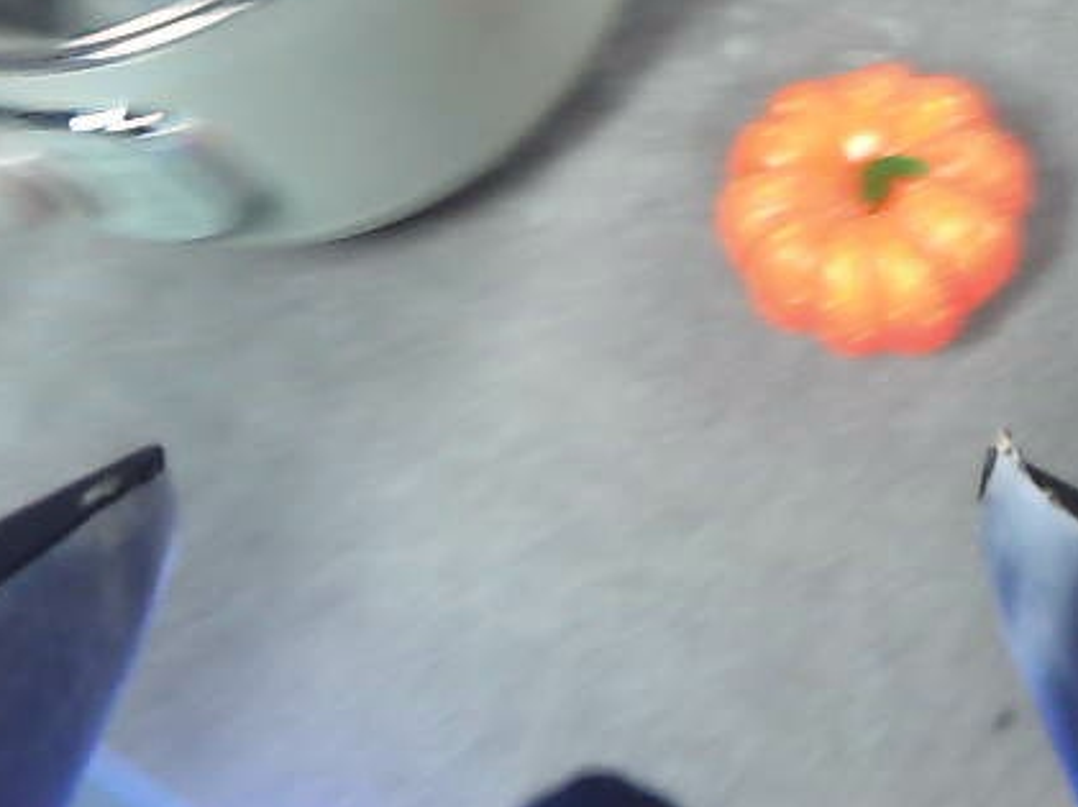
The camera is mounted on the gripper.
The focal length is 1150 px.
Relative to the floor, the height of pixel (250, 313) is 0.0 cm.
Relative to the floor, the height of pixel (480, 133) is 4.1 cm.
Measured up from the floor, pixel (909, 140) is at 5.1 cm.
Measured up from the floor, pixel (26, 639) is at 26.8 cm.
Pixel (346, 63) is 10.2 cm above the floor.
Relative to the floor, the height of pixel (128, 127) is 11.2 cm.
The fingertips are 20.9 cm off the floor.
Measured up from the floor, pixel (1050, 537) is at 23.6 cm.
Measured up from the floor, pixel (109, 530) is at 26.0 cm.
